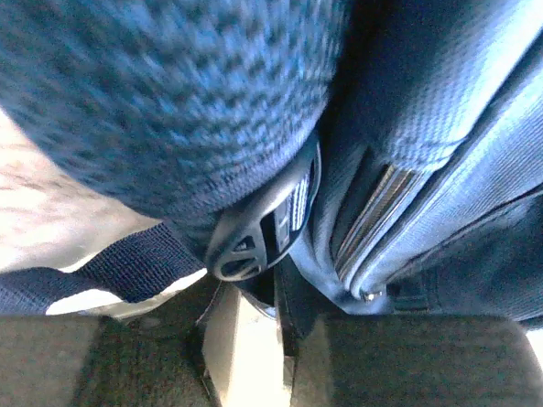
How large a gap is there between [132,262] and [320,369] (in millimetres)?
104

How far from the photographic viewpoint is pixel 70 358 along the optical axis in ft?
0.102

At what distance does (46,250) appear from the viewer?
0.352ft

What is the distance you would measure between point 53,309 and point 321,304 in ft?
0.247

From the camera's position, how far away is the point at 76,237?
0.112 meters

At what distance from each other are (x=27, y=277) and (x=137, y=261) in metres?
0.032

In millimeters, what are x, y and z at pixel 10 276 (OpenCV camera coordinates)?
(-75, 21, 102)

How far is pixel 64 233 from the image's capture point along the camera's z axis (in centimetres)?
10.7

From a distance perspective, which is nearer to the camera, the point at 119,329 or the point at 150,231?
the point at 119,329

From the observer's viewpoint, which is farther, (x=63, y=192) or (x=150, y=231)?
(x=150, y=231)

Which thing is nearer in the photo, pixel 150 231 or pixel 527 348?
pixel 527 348

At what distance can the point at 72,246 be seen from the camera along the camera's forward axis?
0.113m

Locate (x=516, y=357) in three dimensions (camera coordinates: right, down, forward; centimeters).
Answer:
(2.2, 1.4, 3.1)

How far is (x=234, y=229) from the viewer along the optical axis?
0.071m

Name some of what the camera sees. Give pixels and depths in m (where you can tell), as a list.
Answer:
- strap (105, 268): 0.120 m
- black buckle (256, 236)
- bag (435, 122)

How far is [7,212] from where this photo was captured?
0.297 feet

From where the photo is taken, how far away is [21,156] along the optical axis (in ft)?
0.272

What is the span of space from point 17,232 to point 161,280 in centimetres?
4.6
